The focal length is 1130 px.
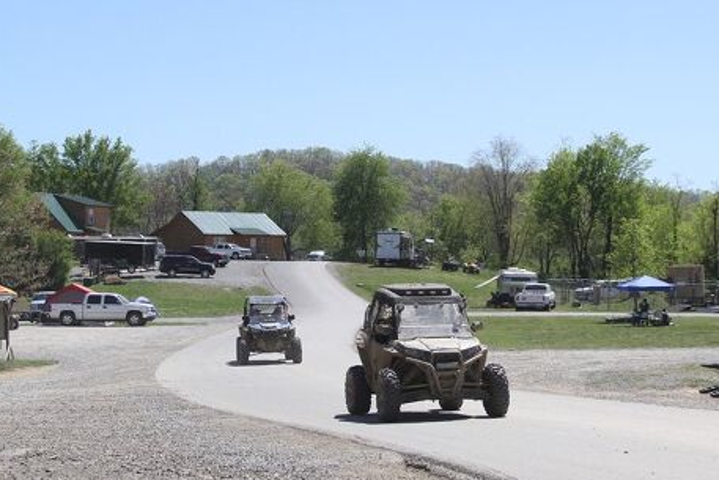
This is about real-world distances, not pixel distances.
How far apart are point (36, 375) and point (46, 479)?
21.9 metres

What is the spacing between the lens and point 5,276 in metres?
39.1

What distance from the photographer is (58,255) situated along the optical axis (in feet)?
251

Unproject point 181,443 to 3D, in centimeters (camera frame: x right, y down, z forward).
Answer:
(-257, 293, 1639)

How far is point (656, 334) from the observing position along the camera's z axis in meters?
50.2

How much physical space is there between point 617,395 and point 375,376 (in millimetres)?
7723

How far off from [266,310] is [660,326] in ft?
85.1

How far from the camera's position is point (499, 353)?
1573 inches

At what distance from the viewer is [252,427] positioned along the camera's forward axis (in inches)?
736

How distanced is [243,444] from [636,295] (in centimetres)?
5419

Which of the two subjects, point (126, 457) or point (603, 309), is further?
point (603, 309)

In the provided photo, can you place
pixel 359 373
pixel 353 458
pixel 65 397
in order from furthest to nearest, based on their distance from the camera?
pixel 65 397 > pixel 359 373 > pixel 353 458

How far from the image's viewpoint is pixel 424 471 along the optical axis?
13242 millimetres

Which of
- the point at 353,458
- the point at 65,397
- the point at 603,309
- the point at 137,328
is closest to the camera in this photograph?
the point at 353,458

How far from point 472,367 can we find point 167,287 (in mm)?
61917

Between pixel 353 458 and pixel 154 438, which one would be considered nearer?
pixel 353 458

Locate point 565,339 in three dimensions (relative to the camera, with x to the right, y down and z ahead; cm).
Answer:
(872, 419, 4778)

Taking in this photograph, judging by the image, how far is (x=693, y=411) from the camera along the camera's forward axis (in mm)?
20708

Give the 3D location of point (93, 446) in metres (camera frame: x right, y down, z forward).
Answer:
(-3.80, 2.95, 16.24)

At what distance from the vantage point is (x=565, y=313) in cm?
7055

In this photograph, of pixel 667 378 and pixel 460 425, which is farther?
pixel 667 378

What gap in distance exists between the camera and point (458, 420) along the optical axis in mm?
18787

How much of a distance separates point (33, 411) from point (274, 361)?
16.2 meters
